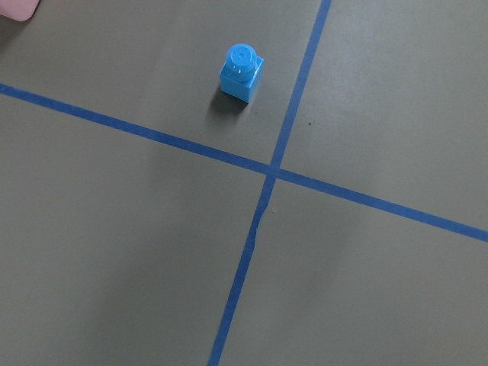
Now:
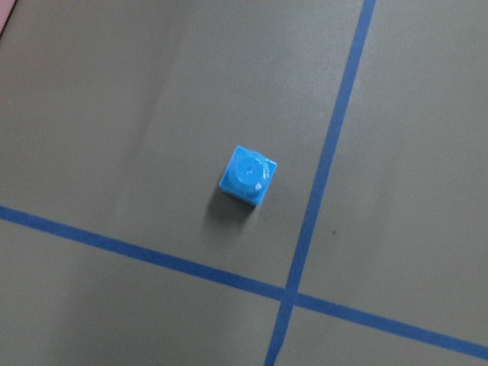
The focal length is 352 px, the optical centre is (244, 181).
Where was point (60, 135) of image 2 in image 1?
[98, 47]
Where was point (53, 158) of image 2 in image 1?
[92, 64]
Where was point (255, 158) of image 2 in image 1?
[245, 47]
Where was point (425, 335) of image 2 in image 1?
[382, 204]
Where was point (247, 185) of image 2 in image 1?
[239, 66]
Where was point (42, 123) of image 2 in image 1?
[84, 38]
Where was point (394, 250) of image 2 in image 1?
[357, 138]
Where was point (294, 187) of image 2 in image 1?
[279, 89]
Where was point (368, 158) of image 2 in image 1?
[338, 67]
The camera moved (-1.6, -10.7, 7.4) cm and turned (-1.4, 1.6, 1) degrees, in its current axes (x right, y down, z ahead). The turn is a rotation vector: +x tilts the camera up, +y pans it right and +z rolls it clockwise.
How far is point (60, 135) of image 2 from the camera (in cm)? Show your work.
In image 1: (98, 47)
Lens distortion: small
Without the rotation = (98, 47) rotated by (1.4, -1.6, -1) degrees = (82, 38)
Shift in y = 38 - 135 = -97 px
Pixels from centre = 38 - 181 = -143 px
Depth = (focal length × move down - pixels from centre × move ahead) / shift = (352 × (-10.7) - (-143) × 7.4) / (-97) = (-3766.4 - (-1058.2)) / (-97) = -2708.2 / (-97) = 27.9 cm
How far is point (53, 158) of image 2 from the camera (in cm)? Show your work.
In image 1: (92, 64)
Lens distortion: small
Without the rotation = (92, 64) rotated by (1.4, -1.6, -1) degrees = (77, 56)
Shift in y = 56 - 158 = -102 px
Pixels from centre = 56 - 181 = -125 px
Depth = (focal length × move down - pixels from centre × move ahead) / shift = (352 × (-10.7) - (-125) × 7.4) / (-102) = (-3766.4 - (-925)) / (-102) = -2841.4 / (-102) = 27.9 cm
